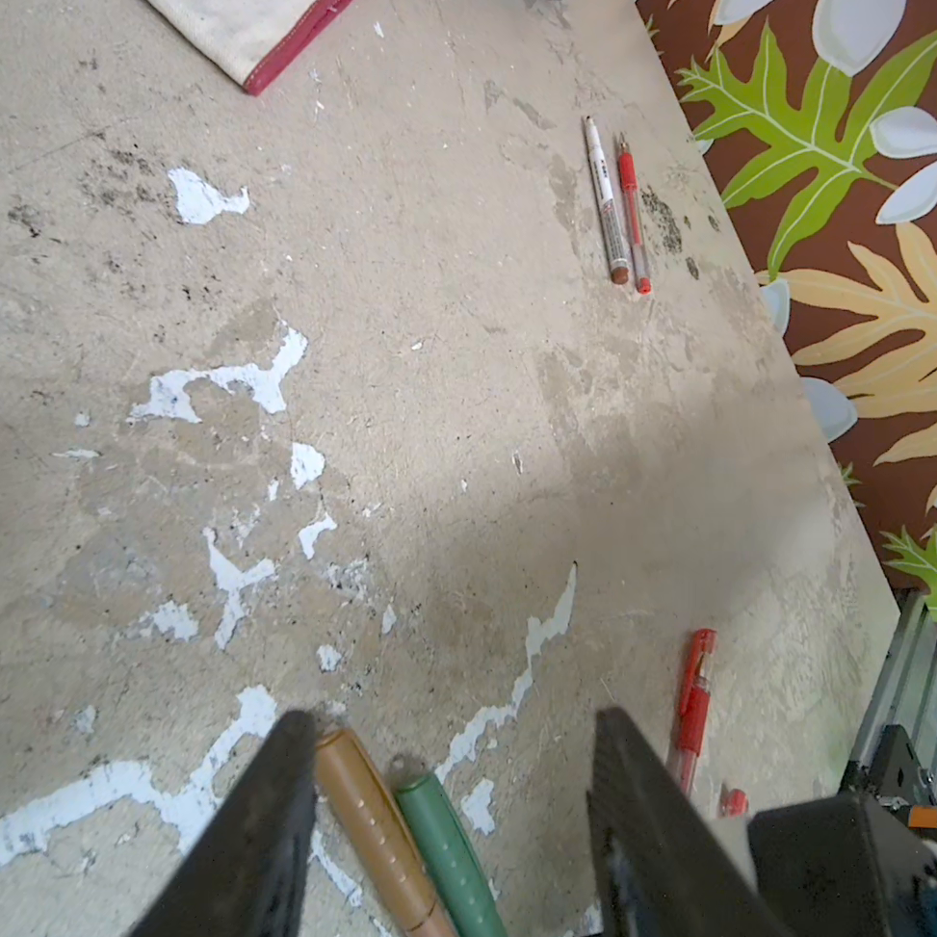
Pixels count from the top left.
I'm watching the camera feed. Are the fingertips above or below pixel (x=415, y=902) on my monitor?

above

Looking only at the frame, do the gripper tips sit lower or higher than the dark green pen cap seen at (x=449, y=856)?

higher

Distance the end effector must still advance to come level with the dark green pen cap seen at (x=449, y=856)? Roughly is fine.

roughly 0.06 metres

